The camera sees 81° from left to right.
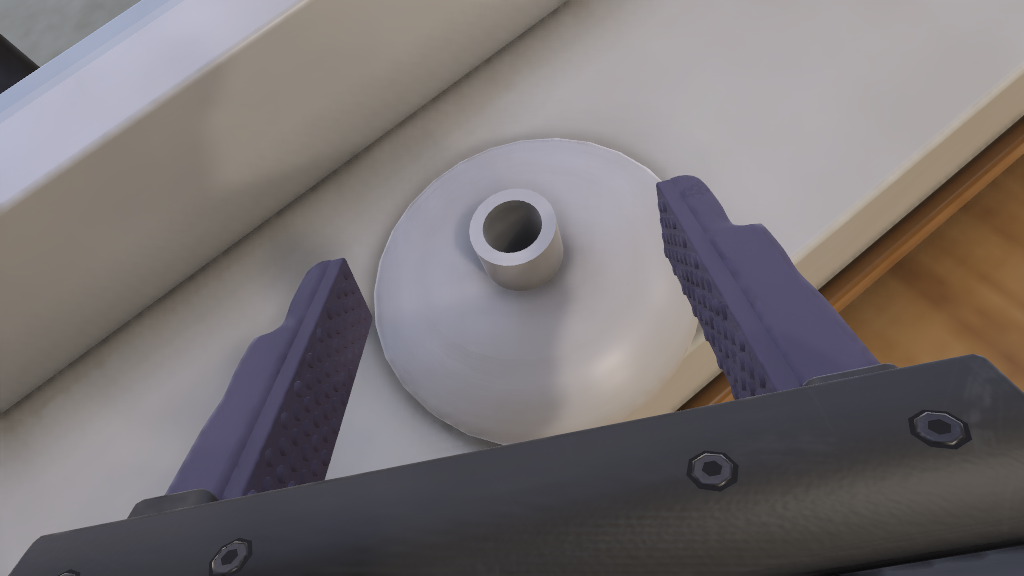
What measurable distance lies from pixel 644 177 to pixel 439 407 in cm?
12.6

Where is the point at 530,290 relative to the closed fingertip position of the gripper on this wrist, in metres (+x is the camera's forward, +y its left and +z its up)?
(0.077, -0.009, -0.010)

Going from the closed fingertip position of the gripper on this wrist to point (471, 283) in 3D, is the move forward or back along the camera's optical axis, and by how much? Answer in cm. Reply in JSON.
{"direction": "forward", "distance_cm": 8.4}

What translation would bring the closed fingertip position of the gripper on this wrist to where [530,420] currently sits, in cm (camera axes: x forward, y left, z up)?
(6.8, -0.8, -5.7)

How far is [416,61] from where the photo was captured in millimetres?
293

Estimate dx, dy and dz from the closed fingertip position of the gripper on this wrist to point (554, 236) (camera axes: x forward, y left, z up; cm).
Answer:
(6.1, -1.7, 1.0)

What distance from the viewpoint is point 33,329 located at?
0.267 m

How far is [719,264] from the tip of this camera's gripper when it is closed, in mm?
59

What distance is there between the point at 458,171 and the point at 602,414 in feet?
0.406

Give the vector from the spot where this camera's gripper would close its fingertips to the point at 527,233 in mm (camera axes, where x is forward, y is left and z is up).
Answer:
(92, -8, 13)

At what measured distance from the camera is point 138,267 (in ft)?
0.910

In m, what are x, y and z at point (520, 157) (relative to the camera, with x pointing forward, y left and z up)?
(0.259, -0.004, 0.056)

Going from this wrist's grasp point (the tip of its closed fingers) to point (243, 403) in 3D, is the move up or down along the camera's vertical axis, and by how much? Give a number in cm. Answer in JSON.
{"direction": "down", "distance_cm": 2.9}

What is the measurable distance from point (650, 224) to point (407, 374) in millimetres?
112

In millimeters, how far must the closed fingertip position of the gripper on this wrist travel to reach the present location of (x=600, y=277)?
83

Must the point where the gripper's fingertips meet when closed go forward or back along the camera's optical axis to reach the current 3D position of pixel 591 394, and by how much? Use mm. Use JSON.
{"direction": "forward", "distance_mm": 65}

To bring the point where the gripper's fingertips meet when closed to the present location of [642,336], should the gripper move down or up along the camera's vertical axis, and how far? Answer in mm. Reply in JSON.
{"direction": "down", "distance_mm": 26}

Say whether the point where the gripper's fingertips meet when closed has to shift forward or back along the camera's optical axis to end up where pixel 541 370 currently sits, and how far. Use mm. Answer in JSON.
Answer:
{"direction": "forward", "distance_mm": 65}

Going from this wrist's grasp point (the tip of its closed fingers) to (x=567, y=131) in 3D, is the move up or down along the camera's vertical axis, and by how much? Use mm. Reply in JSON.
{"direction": "up", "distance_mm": 67}

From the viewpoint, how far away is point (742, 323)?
9.4 centimetres
